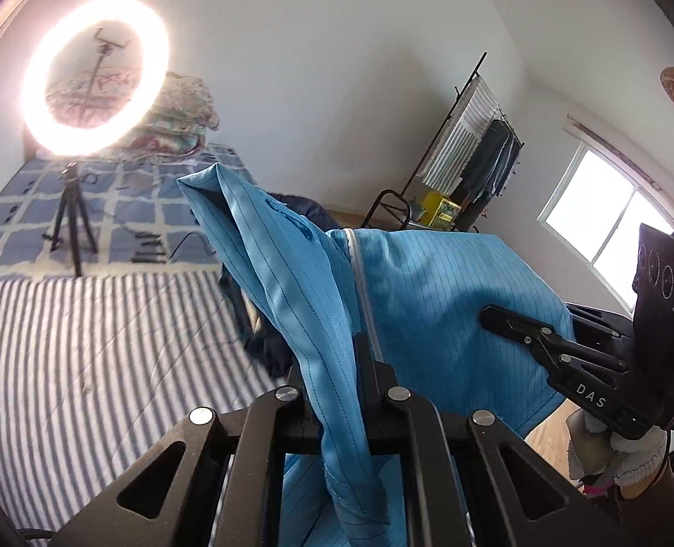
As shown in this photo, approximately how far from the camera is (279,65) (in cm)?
117.5

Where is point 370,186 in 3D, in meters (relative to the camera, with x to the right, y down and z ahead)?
(0.275, -0.712, 2.181)

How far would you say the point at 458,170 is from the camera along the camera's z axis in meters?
2.07

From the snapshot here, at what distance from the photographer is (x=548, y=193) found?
2.47 m

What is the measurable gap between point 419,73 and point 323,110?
0.84 metres

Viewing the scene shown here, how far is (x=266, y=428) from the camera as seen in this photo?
63 millimetres

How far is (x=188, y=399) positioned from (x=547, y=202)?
3.62 metres

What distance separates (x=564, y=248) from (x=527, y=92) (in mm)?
1987

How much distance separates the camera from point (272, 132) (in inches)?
57.09

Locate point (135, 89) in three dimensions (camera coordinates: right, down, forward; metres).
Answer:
(-0.319, -0.288, 0.272)

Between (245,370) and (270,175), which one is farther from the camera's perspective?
(270,175)

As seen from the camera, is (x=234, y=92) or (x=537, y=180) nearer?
(x=234, y=92)

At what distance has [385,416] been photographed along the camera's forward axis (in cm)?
7.3

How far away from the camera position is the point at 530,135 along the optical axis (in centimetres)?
242.6

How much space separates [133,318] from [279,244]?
427mm

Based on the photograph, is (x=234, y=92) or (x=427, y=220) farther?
(x=427, y=220)

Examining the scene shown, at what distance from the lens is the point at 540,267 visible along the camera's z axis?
265.7 cm

